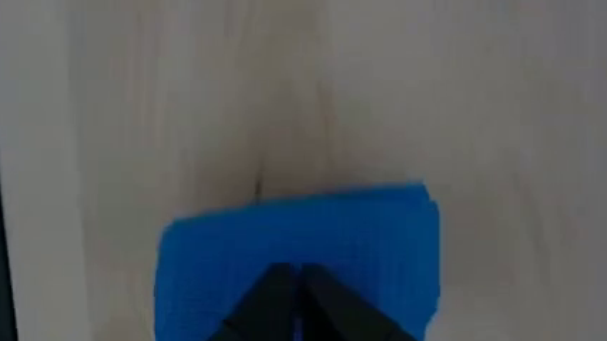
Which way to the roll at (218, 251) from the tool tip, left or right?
Looks like left.
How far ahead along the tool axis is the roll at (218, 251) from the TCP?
The roll at (218, 251) is 0.6 centimetres ahead.
